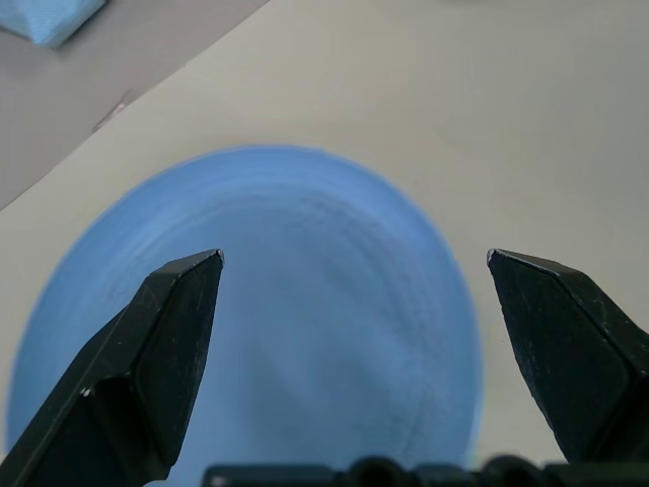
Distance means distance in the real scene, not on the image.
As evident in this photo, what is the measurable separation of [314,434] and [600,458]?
117mm

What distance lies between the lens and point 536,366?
0.083m

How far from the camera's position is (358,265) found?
188 millimetres

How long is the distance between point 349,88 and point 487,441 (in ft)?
0.657

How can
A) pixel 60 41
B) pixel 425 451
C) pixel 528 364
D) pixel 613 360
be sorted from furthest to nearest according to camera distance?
pixel 60 41 → pixel 425 451 → pixel 528 364 → pixel 613 360

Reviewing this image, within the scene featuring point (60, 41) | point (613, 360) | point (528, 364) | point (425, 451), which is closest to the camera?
point (613, 360)

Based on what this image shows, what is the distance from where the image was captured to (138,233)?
0.209m

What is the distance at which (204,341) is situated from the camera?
90 millimetres

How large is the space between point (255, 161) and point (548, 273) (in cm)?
16.0

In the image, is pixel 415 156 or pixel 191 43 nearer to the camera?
pixel 415 156

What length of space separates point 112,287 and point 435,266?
16.1 centimetres

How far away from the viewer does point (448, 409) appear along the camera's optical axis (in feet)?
0.523

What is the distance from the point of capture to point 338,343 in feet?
0.581

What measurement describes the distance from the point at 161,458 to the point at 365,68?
0.782 feet

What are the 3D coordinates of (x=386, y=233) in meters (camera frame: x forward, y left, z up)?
(0.189, -0.029, 0.005)

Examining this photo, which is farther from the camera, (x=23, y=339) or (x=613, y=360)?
(x=23, y=339)

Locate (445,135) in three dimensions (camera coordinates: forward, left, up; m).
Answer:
(0.218, -0.066, 0.060)

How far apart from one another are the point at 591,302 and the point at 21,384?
219mm

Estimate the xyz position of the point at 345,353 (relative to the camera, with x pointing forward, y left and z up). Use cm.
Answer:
(17.5, -0.9, -4.8)

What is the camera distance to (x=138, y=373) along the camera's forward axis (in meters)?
0.062

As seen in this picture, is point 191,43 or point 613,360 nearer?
point 613,360

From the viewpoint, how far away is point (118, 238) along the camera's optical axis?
0.677 feet

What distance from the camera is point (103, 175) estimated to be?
25.2cm
